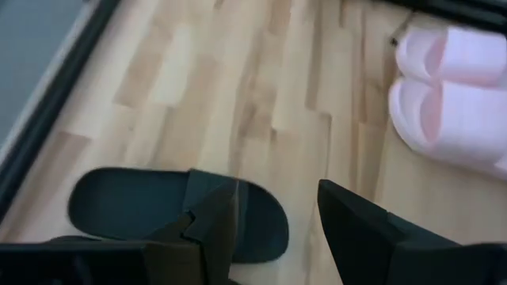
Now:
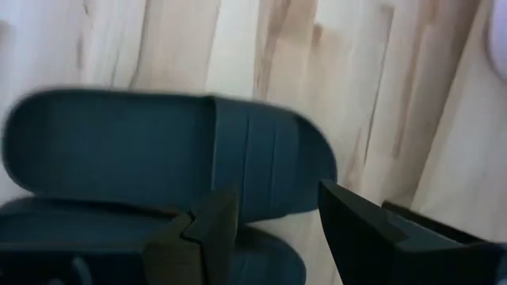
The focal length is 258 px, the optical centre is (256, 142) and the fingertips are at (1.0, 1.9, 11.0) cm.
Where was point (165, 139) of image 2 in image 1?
[161, 199]
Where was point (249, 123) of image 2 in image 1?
[209, 185]
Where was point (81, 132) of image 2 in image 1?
[113, 191]
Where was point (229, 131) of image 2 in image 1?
[195, 190]
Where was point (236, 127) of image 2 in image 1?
[202, 187]
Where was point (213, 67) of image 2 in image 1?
[201, 157]
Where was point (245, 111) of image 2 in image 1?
[207, 177]
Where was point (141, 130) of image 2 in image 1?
[148, 192]
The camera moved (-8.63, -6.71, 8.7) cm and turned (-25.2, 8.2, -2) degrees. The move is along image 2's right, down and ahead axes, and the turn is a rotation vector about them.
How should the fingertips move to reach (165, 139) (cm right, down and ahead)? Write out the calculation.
Match in image 1: (161, 199)
Lens distortion: small
Without the rotation = (161, 199) rotated by (25.2, -8.2, 2) degrees = (115, 79)
Disparity in y = 79 − 139 = -60 px
Pixels from centre = 79 − 142 = -63 px
Depth = (focal length × move down − pixels from centre × move ahead) ÷ disparity = (258 × (-6.71) − (-63) × 8.7) ÷ (-60) = (-1731.18 − (-548.1)) ÷ (-60) = -1183.08 ÷ (-60) = 19.7 cm
Right of the camera = (x − centre x) × depth ÷ focal length = (165 − 256) × 19.7 ÷ 258 = -6.9 cm
Down from the camera = (y − centre y) × depth ÷ focal length = (139 − 142) × 19.7 ÷ 258 = -0.2 cm
Offset = (right, down, depth) − fingertips = (-6.9, -0.2, 19.7) − (1.0, 1.9, 11.0) = (-7.9, -2.1, 8.7) cm
Would the fingertips close on that exact spot? no
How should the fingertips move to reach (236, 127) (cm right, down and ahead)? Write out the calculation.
Match in image 1: (202, 187)
Lens distortion: small
Without the rotation = (202, 187) rotated by (25.2, -8.2, 2) degrees = (160, 68)
Disparity in x = 160 − 236 = -76 px
Pixels from centre = 160 − 256 = -96 px
Depth = (focal length × move right − pixels from centre × move ahead) ÷ disparity = (258 × (-8.63) − (-96) × 8.7) ÷ (-76) = (-2226.54 − (-835.2)) ÷ (-76) = -1391.34 ÷ (-76) = 18.3 cm
Right of the camera = (x − centre x) × depth ÷ focal length = (236 − 256) × 18.3 ÷ 258 = -1.4 cm
Down from the camera = (y − centre y) × depth ÷ focal length = (127 − 142) × 18.3 ÷ 258 = -1.1 cm
Offset = (right, down, depth) − fingertips = (-1.4, -1.1, 18.3) − (1.0, 1.9, 11.0) = (-2.4, -3.0, 7.3) cm
Would the fingertips close on that exact spot? no
